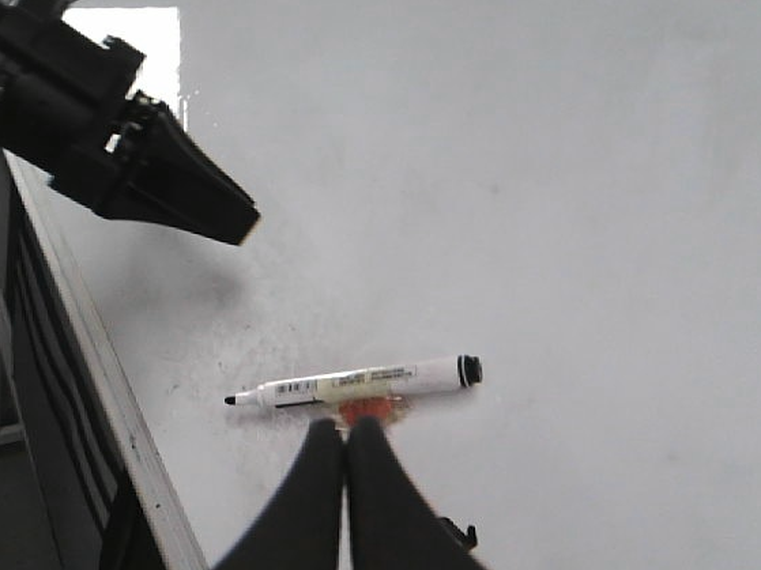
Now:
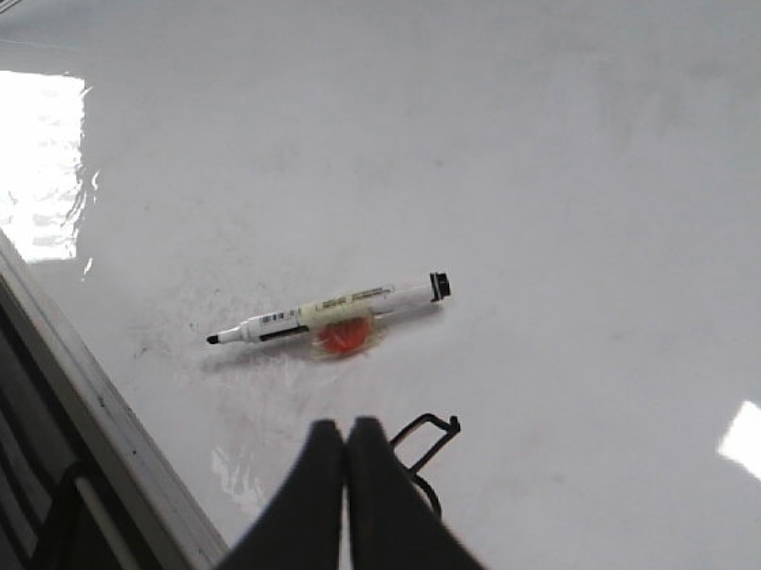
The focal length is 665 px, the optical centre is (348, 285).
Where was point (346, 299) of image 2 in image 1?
[364, 378]
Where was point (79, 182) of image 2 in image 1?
hidden
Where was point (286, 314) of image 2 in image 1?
[302, 386]
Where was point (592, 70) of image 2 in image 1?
[702, 69]
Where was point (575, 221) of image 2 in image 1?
[646, 293]
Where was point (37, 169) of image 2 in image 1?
hidden
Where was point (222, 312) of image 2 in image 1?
[250, 353]
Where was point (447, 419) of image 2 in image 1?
[464, 529]
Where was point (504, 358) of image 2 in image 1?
[536, 467]
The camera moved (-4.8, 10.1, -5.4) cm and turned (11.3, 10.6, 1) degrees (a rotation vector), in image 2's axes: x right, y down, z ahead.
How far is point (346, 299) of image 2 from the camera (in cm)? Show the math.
In image 1: (364, 378)
Lens distortion: small
With the camera's turn undone = (364, 378) rotated by (-11.3, -10.6, -1) degrees = (240, 521)
Disparity in y = 521 − 299 = 222 px
Pixels from centre = 521 − 285 = 236 px
Depth = (focal length × move down − pixels from centre × move ahead) / disparity = (665 × 10.1 − 236 × (-5.4)) / 222 = (6716.5 − (-1274.4)) / 222 = 7990.9 / 222 = 36.0 cm
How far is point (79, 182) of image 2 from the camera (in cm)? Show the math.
In image 1: hidden, so can't triangulate
Estimated depth ≈ 54.5 cm
